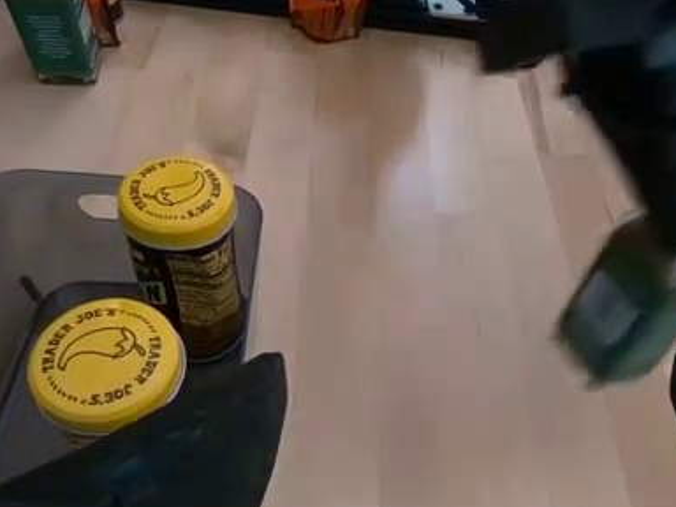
[INFO] the yellow lid seen at column 108, row 360 camera range: 19.4cm
[INFO] viewer distance to the yellow-lidded spice jar seen at column 178, row 191: 24.6cm
[INFO] the yellow-lidded spice jar seen at column 178, row 191 width: 4.3cm
